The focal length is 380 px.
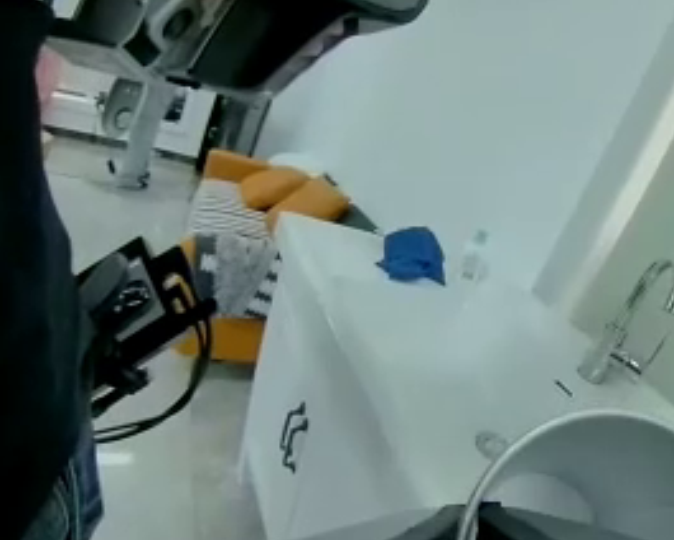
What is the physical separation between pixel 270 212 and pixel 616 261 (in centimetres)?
170.5

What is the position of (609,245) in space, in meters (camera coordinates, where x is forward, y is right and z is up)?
(0.766, 0.649, 0.076)

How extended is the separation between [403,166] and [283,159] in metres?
1.283

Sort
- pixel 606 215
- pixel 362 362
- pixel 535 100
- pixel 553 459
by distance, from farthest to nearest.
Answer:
pixel 535 100, pixel 606 215, pixel 362 362, pixel 553 459

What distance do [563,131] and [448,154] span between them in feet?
1.553

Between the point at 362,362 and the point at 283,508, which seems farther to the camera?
the point at 283,508

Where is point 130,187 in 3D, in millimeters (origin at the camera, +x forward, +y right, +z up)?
(3082, -1641, 655)

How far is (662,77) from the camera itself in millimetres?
600

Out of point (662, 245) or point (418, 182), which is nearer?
point (662, 245)

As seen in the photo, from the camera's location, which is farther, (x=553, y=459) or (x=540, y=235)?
(x=540, y=235)

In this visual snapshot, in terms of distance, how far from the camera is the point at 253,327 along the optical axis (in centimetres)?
130.5

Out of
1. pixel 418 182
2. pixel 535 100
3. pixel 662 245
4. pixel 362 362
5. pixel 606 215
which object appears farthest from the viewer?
pixel 418 182

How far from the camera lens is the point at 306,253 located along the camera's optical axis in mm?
658

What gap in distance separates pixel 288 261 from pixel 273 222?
1313mm

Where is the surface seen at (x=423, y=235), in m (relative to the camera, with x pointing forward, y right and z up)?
(0.829, 0.185, 0.078)

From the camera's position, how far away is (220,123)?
3.865 meters

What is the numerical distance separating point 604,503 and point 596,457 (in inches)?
0.82

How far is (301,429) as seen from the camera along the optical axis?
61.7 cm

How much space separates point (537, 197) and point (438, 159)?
1.680 ft

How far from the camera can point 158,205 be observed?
9.515 ft

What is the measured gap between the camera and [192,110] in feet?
13.093

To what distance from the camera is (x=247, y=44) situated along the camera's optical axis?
0.207 meters

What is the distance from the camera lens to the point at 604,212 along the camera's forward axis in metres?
0.735
